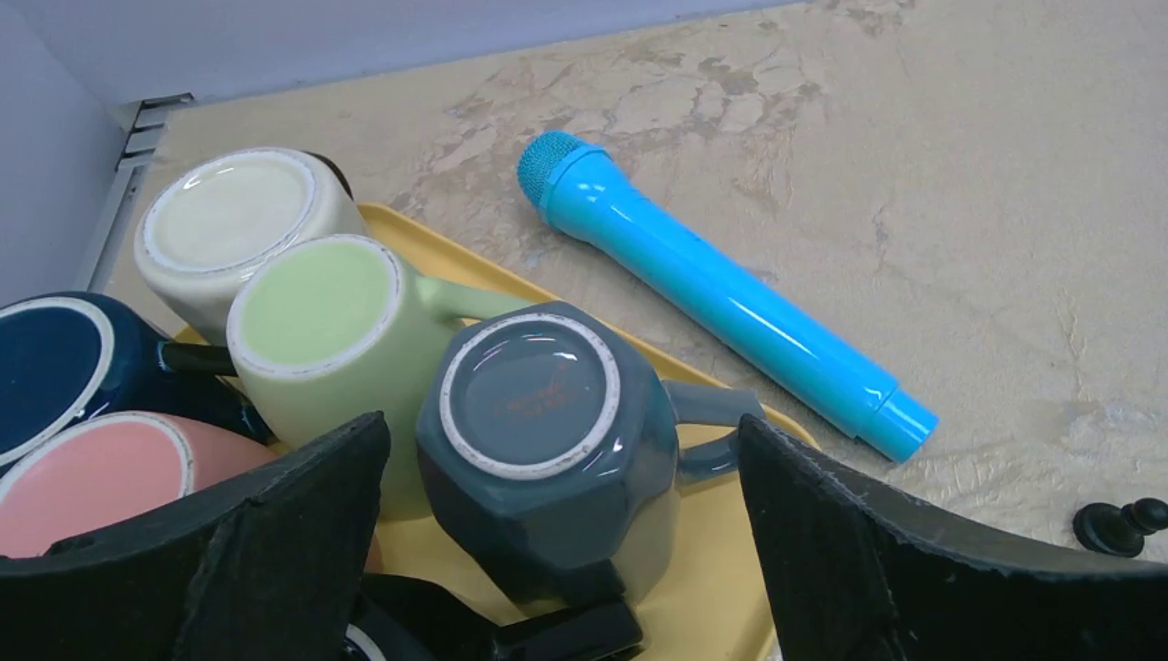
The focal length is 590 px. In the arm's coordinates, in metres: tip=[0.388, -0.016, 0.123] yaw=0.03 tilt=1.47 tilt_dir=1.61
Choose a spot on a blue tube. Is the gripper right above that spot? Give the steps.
Blue tube: pixel (594, 207)
Going straight down, the gripper lands at: (561, 432)
Error right in the picture ≈ 0.004 m
Error up in the picture ≈ 0.155 m
Picture right, in the arm's axes = (cos(yaw), sin(yaw)) = (cos(0.03), sin(0.03)) = (1.000, 0.030)
Picture up, in the arm's axes = (-sin(yaw), cos(yaw)) = (-0.030, 1.000)
Move = error right × picture right + error up × picture up = 0.004 × (1.000, 0.030) + 0.155 × (-0.030, 1.000) = (-0.001, 0.155) m
Target = tip + move = (0.388, -0.016) + (-0.001, 0.155) = (0.387, 0.139) m
Distance to move = √((-0.001)² + 0.155²) = 0.155 m
Lined up (within 0.02 m)? 0.155 ≥ 0.02, so no
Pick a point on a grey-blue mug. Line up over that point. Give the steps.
Grey-blue mug: pixel (553, 462)
Going straight down, the gripper lands at: (561, 432)
Error right in the picture ≈ 0.000 m
Error up in the picture ≈ -0.011 m
Picture right, in the arm's axes = (cos(yaw), sin(yaw)) = (cos(0.03), sin(0.03)) = (1.000, 0.030)
Picture up, in the arm's axes = (-sin(yaw), cos(yaw)) = (-0.030, 1.000)
Move = error right × picture right + error up × picture up = 0.000 × (1.000, 0.030) + (-0.011) × (-0.030, 1.000) = (0.000, -0.011) m
Target = tip + move = (0.388, -0.016) + (0.000, -0.011) = (0.388, -0.027) m
Distance to move = √(0.000² + (-0.011)²) = 0.011 m
Lined up to begin with (within 0.02 m)? 0.011 < 0.02, so yes
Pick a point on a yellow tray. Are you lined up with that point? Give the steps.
Yellow tray: pixel (703, 613)
Going straight down, the gripper lands at: (561, 432)
Error right in the picture ≈ 0.040 m
Error up in the picture ≈ -0.023 m
Picture right, in the arm's axes = (cos(yaw), sin(yaw)) = (cos(0.03), sin(0.03)) = (1.000, 0.030)
Picture up, in the arm's axes = (-sin(yaw), cos(yaw)) = (-0.030, 1.000)
Move = error right × picture right + error up × picture up = 0.040 × (1.000, 0.030) + (-0.023) × (-0.030, 1.000) = (0.041, -0.022) m
Target = tip + move = (0.388, -0.016) + (0.041, -0.022) = (0.429, -0.038) m
Distance to move = √(0.041² + (-0.022)²) = 0.047 m
Lined up (within 0.02 m)? 0.047 ≥ 0.02, so no
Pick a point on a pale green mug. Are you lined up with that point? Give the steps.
Pale green mug: pixel (342, 322)
Going straight down, the gripper lands at: (561, 432)
Error right in the picture ≈ -0.069 m
Error up in the picture ≈ 0.041 m
Picture right, in the arm's axes = (cos(yaw), sin(yaw)) = (cos(0.03), sin(0.03)) = (1.000, 0.030)
Picture up, in the arm's axes = (-sin(yaw), cos(yaw)) = (-0.030, 1.000)
Move = error right × picture right + error up × picture up = -0.069 × (1.000, 0.030) + 0.041 × (-0.030, 1.000) = (-0.070, 0.039) m
Target = tip + move = (0.388, -0.016) + (-0.070, 0.039) = (0.318, 0.023) m
Distance to move = √((-0.070)² + 0.039²) = 0.080 m
Lined up (within 0.02 m)? 0.080 ≥ 0.02, so no
